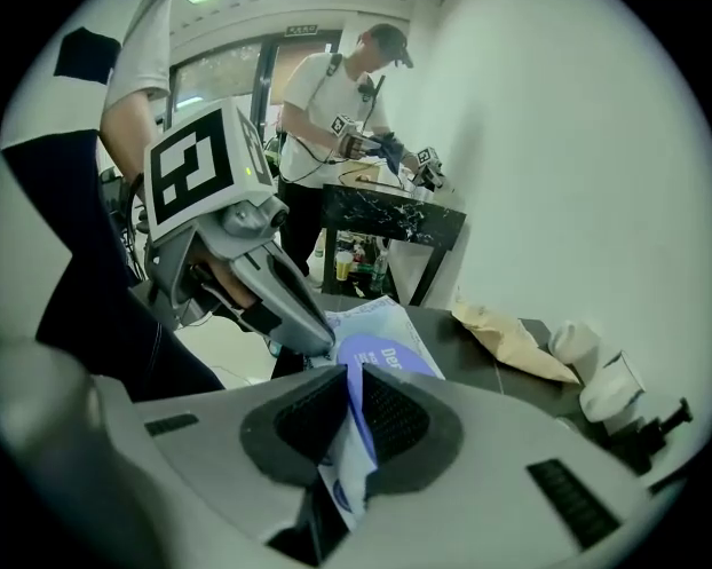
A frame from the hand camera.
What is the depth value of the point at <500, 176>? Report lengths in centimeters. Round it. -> 38cm
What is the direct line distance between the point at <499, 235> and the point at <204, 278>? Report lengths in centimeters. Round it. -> 62cm
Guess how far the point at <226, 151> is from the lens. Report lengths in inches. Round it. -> 2in
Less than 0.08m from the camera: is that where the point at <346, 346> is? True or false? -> false
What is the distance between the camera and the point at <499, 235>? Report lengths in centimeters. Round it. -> 41cm
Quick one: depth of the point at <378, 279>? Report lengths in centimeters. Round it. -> 86cm
